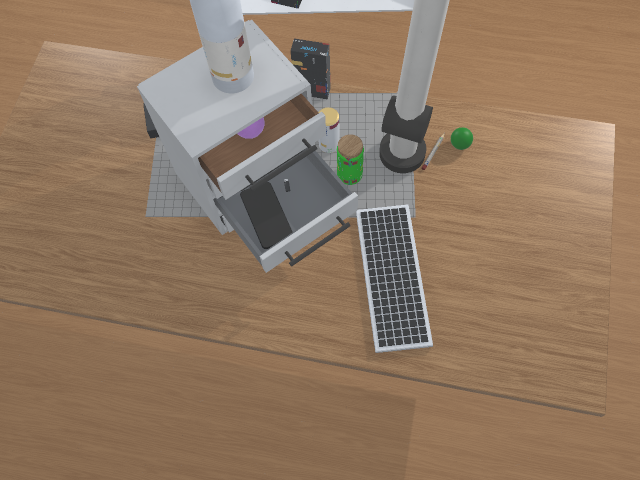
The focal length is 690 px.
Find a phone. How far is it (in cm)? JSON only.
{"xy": [266, 215], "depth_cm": 158.1}
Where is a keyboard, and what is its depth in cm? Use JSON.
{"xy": [393, 279], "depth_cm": 160.9}
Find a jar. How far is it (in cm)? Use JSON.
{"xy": [350, 159], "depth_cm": 161.7}
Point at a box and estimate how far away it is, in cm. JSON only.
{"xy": [313, 65], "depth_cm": 172.1}
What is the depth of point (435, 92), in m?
2.796
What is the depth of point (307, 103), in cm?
143.0
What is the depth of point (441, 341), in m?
1.560
